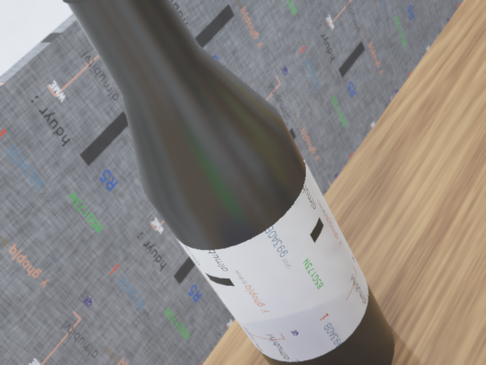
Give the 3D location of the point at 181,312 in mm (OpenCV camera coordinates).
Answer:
(-65, 138, 711)

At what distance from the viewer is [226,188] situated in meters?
0.230

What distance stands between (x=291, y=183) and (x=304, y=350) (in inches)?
3.20

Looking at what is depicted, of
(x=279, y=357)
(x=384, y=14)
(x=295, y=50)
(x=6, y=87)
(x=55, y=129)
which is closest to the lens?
(x=279, y=357)

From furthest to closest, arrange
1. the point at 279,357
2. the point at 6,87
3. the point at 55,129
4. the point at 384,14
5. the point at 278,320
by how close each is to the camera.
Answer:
the point at 384,14 → the point at 55,129 → the point at 6,87 → the point at 279,357 → the point at 278,320

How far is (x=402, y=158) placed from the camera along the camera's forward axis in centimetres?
41.8

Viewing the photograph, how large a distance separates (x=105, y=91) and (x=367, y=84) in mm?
417

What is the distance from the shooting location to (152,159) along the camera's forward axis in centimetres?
23.3

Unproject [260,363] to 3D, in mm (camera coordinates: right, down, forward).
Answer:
(9, 95, 350)

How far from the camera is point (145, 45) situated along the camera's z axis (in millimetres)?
212

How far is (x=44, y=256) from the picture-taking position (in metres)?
0.586

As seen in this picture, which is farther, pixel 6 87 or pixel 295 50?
pixel 295 50

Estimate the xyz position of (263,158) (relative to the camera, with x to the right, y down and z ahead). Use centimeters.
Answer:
(0.7, -0.8, 23.4)

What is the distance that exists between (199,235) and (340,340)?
85 millimetres

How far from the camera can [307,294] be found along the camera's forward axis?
0.266 m

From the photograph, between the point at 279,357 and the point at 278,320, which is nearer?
the point at 278,320

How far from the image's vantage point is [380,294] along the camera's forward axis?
348 mm

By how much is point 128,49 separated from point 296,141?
0.606 metres

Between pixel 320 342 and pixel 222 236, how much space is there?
0.074 metres

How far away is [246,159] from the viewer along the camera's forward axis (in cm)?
23.0

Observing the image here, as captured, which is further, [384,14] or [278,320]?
[384,14]

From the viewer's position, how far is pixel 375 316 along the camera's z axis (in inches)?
11.93

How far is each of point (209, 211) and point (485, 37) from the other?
0.321 metres
